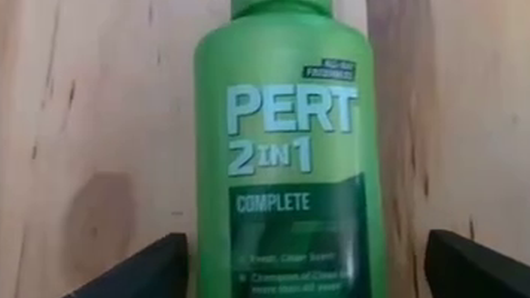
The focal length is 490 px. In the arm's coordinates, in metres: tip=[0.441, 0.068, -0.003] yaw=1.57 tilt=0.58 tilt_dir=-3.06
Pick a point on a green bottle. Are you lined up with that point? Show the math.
Green bottle: at (291, 195)
Spot straight below the gripper: (317, 248)
Gap right in the image ≈ -0.005 m
Gap up in the image ≈ 0.007 m
Image right, in the arm's axes = (cos(yaw), sin(yaw)) = (cos(1.57), sin(1.57)) = (0.001, 1.000)
Image up, in the arm's axes = (-sin(yaw), cos(yaw)) = (-1.000, 0.001)
Move = gap right × image right + gap up × image up = -0.005 × (0.001, 1.000) + 0.007 × (-1.000, 0.001) = (-0.007, -0.005) m
Goal = tip + move = (0.441, 0.068) + (-0.007, -0.005) = (0.434, 0.063) m
Distance to move = √((-0.007)² + (-0.005)²) = 0.009 m
Lined up (within 0.02 m)? 0.009 < 0.02, so yes
